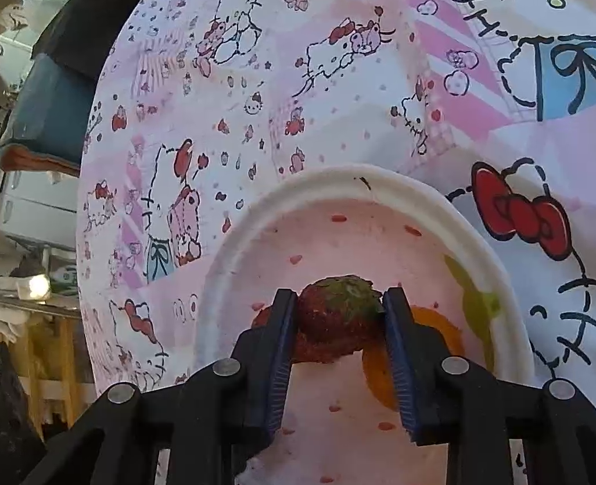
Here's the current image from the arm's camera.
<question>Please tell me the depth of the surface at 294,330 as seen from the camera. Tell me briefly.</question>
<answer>113 millimetres from the camera.</answer>
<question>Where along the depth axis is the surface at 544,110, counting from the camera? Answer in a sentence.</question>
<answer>It's about 107 millimetres away.</answer>
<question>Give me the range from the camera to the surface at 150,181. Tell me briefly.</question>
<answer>Approximately 336 millimetres.</answer>
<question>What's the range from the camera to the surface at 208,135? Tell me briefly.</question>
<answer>279 millimetres or so.</answer>
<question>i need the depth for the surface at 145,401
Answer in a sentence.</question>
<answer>It's 77 millimetres away.</answer>
